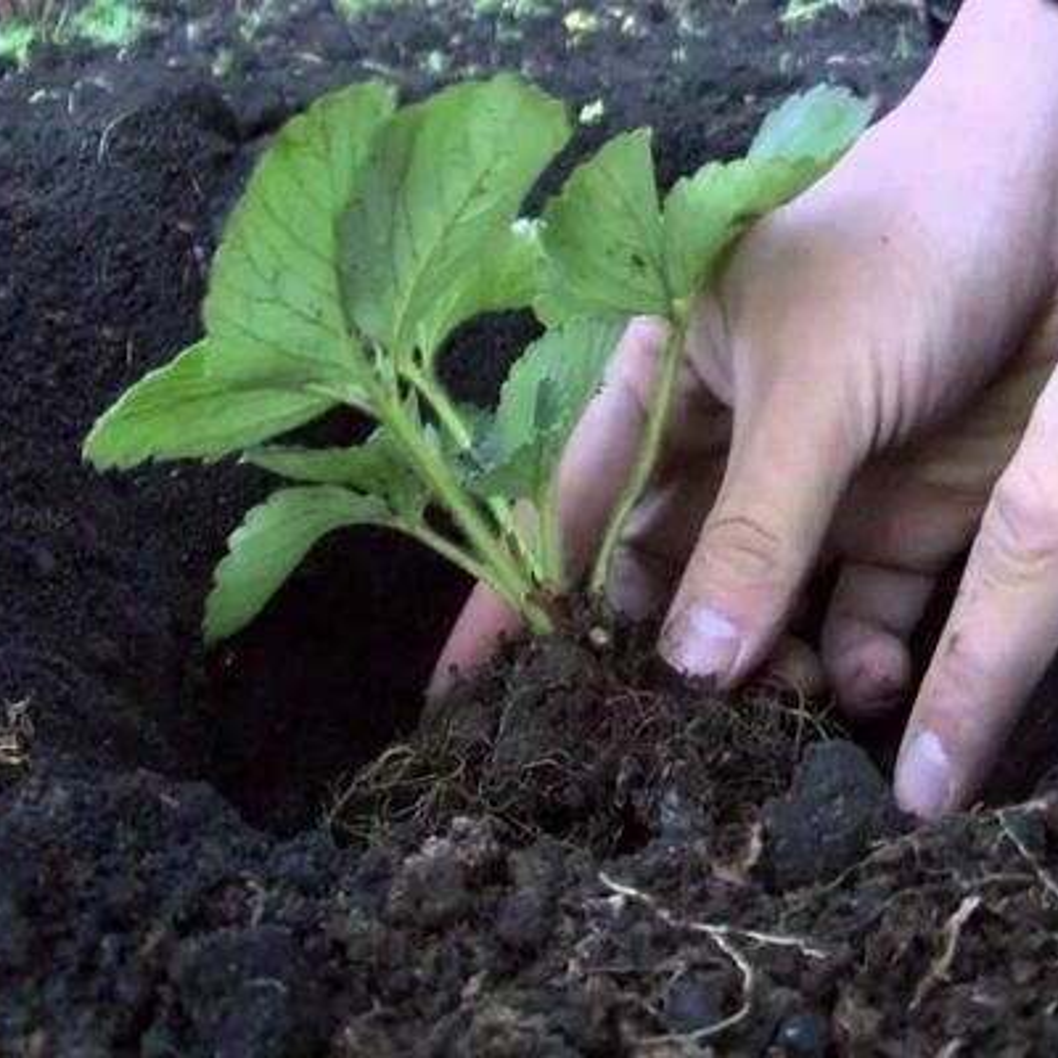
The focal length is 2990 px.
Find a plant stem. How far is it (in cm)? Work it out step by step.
Location: (646, 445)
Edges: (596, 593), (683, 305)
Apparent size = √((683 - 596)² + (593 - 305)²) = 301 px
True size ≈ 5.2 cm
Depth = focal length · true size / apparent size = 2990 · 5.2 / 301 = 51.7 cm
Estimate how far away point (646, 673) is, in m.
0.507
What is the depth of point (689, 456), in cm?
60.8
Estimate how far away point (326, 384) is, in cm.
48.1
